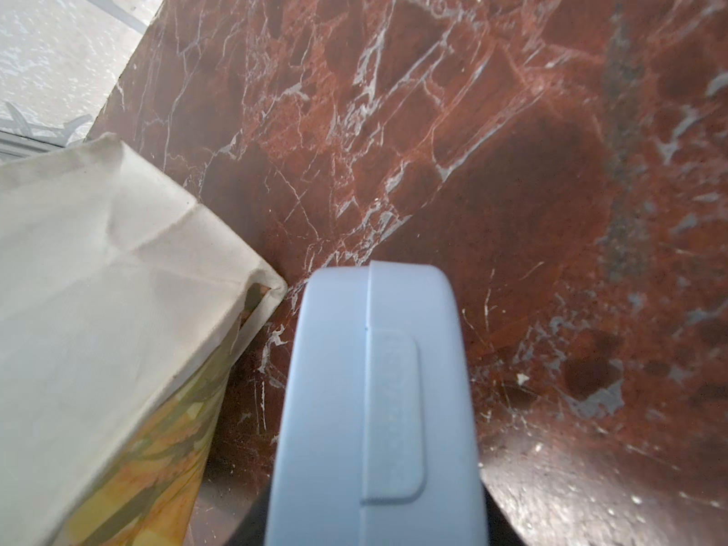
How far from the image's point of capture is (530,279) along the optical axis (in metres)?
0.121

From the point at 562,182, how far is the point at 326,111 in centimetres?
14.2

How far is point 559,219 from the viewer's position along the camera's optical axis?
4.56 inches

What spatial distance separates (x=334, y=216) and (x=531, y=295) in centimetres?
11.5

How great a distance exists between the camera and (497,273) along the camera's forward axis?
12.9cm

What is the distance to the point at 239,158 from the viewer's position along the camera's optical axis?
0.253 metres

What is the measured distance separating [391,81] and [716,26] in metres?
0.121

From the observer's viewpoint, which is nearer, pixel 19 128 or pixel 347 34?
pixel 347 34

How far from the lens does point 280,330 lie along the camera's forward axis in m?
0.215

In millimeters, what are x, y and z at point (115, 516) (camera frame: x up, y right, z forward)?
(-92, -100, 126)

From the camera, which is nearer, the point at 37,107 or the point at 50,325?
the point at 50,325

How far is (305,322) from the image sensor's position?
0.238 feet

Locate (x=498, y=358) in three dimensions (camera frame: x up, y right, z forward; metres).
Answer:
(-0.034, 0.057, 0.128)

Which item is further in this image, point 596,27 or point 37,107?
point 37,107

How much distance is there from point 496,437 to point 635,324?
0.216 feet

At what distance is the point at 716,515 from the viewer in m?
0.089

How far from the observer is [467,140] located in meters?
0.139

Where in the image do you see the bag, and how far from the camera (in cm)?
[64, 308], 13.2 cm

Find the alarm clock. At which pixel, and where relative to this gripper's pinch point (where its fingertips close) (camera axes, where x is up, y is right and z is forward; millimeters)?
(371,401), offset (27, -2, -34)
